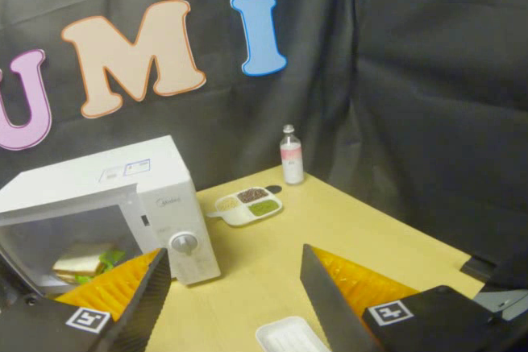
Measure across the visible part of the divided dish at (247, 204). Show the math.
Physical size ≈ 17.6 cm
Edges: (214, 217), (275, 197)
Size in the image = √((275 − 214)² + (217 − 197)²) = 64 px
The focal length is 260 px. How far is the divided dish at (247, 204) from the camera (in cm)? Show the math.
Distance = focal length × physical size / size in the image = 260 × 17.6 / 64 = 71.5 cm
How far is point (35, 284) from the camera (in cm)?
34.3
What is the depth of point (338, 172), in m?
0.992
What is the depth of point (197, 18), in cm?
65.0
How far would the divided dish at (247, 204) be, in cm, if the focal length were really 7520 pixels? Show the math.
Distance = focal length × physical size / size in the image = 7520 × 17.6 / 64 = 2068.0 cm
